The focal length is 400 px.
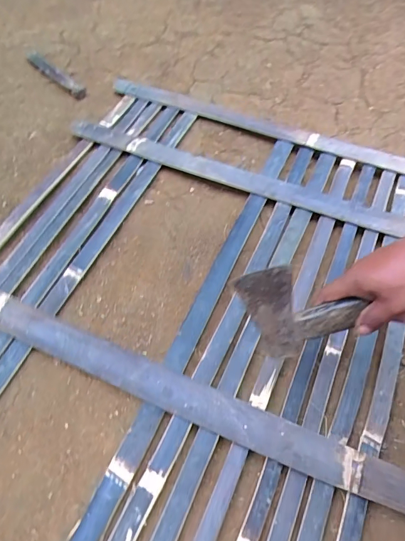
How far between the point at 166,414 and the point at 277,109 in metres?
0.69

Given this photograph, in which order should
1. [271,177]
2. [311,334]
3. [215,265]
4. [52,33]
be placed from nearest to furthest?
[311,334], [215,265], [271,177], [52,33]

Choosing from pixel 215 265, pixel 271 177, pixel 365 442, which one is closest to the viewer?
pixel 365 442

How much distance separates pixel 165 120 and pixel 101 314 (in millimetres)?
454

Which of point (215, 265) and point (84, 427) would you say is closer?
point (84, 427)

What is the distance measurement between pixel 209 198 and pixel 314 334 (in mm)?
375

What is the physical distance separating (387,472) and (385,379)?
0.391 feet

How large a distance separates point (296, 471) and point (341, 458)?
0.06m

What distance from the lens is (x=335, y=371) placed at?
22.06 inches

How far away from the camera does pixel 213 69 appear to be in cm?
94.0

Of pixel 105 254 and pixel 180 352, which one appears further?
pixel 105 254

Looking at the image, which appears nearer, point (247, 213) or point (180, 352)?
point (180, 352)

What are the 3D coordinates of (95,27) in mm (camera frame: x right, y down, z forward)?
(-276, -625, 1020)

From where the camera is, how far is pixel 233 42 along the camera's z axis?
3.292 ft

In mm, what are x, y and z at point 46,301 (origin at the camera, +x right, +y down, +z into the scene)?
(-242, 48, 614)

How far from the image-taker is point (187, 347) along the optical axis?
0.57 meters

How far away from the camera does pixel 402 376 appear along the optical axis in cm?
57.1

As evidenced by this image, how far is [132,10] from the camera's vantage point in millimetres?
1064

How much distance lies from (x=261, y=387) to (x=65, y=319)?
1.023 feet

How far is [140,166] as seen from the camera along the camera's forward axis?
77.4cm

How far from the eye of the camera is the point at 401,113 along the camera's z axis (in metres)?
0.88

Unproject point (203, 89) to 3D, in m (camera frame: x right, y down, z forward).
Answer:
(0.002, -0.415, 0.907)

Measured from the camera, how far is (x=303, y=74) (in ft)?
3.11
